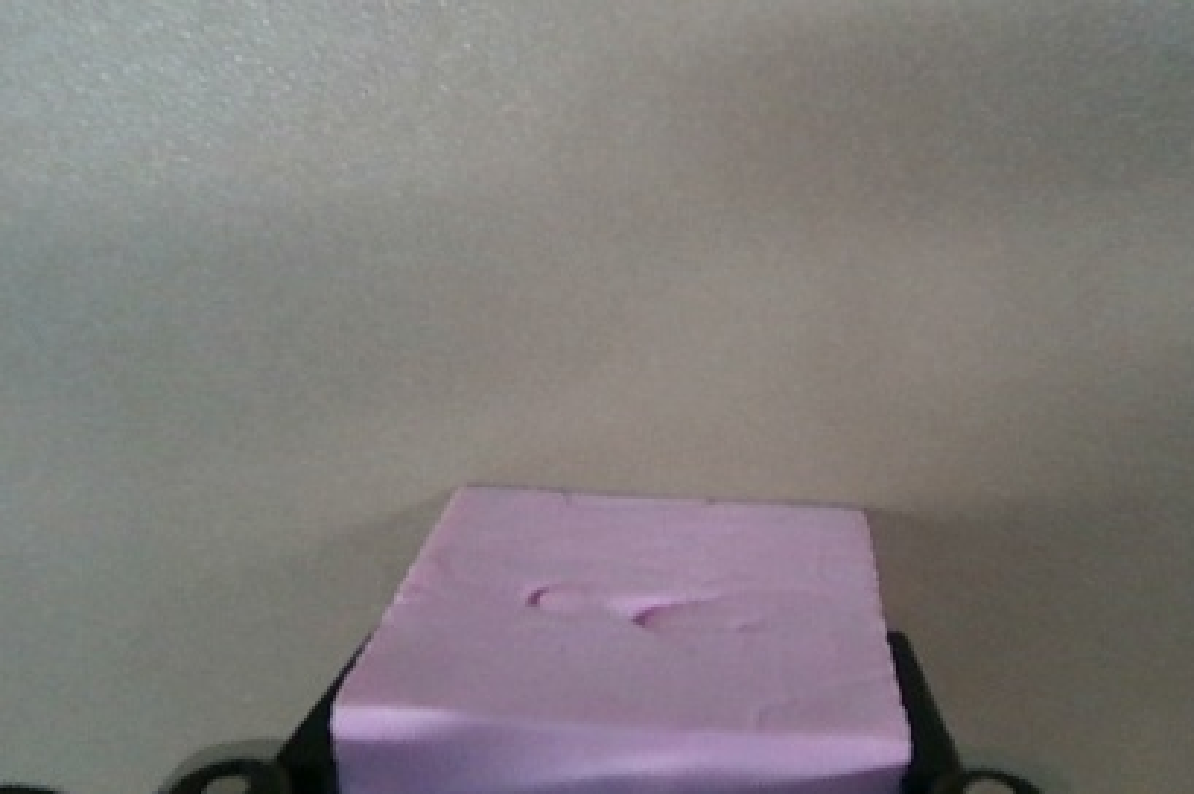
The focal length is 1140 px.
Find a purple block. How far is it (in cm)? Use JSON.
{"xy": [620, 731], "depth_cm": 11.5}
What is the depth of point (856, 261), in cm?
16.4
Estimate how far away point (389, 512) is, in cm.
17.6
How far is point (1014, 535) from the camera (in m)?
0.172
